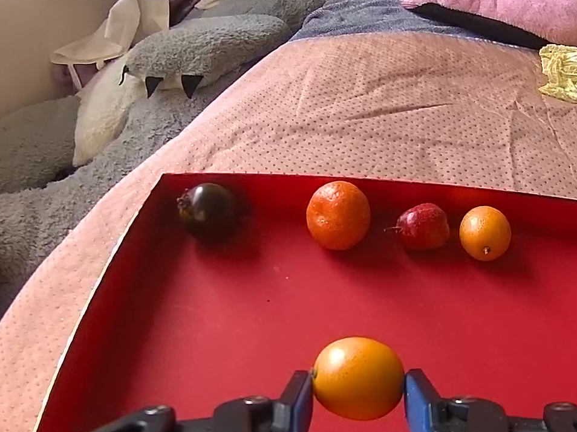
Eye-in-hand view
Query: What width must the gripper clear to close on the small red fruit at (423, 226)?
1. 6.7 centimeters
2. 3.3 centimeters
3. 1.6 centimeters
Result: 2
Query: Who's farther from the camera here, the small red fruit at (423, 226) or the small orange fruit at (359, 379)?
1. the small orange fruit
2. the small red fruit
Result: 2
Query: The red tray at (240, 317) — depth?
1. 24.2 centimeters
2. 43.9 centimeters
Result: 1
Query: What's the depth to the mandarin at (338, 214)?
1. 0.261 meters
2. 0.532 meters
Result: 1
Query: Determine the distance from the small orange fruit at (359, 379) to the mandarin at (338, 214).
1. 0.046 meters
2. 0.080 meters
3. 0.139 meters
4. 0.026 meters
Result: 3
